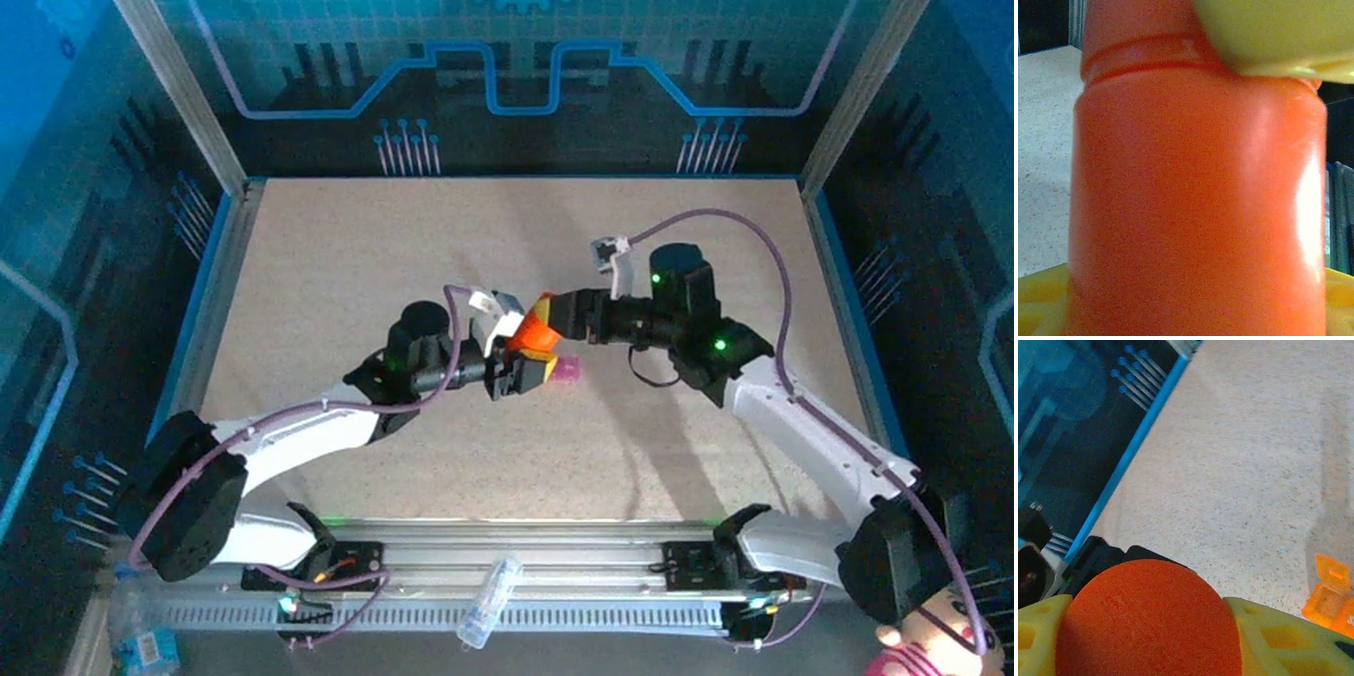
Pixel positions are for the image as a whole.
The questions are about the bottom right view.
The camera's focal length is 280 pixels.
Determine if the end effector, advanced 200 millimetres along its pointing direction, would still be short of the containers at (1335,598).
A. Yes
B. No
Answer:
B
Which way, and how far, should the hand shift sideways to be centered on the containers at (1335,598)?
A. 180 millimetres right
B. 180 millimetres left
Answer:
A
